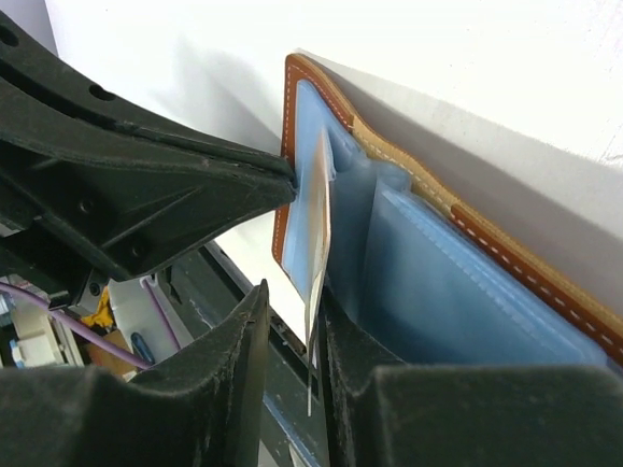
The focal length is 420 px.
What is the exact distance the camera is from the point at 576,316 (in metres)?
0.089

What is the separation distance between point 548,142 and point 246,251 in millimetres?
183

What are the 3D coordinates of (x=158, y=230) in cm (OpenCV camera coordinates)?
(-6.6, -0.1, 18.2)

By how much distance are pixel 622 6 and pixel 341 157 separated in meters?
0.068

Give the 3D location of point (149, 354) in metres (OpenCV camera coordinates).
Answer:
(-0.262, 0.195, 0.674)

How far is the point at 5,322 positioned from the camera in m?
2.268

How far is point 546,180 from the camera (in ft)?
0.332

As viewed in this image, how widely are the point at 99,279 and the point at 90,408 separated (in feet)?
0.530

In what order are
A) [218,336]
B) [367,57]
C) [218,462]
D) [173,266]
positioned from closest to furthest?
[218,462], [218,336], [367,57], [173,266]

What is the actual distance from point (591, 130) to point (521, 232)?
3.0 centimetres

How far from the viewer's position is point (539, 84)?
96 millimetres

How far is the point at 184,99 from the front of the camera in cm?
25.8

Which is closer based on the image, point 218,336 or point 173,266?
point 218,336

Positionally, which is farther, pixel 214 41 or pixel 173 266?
pixel 173 266

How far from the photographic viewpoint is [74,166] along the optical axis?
15.3cm

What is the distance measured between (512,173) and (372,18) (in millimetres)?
63

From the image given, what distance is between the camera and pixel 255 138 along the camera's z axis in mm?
205

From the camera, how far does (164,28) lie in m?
0.251

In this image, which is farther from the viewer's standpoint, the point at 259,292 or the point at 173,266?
the point at 173,266

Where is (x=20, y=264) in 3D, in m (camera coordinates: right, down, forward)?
(-0.110, 0.012, 0.157)

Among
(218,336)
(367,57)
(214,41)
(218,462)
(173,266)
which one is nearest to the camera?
(218,462)

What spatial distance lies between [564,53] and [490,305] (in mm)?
56

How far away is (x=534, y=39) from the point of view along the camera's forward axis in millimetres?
94
